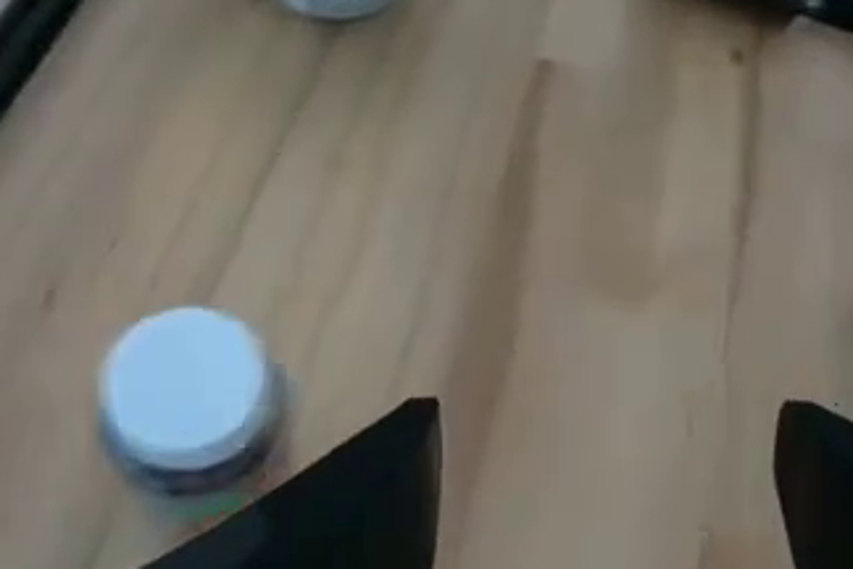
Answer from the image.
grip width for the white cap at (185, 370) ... 2 inches.
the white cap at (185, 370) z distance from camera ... 11 inches.
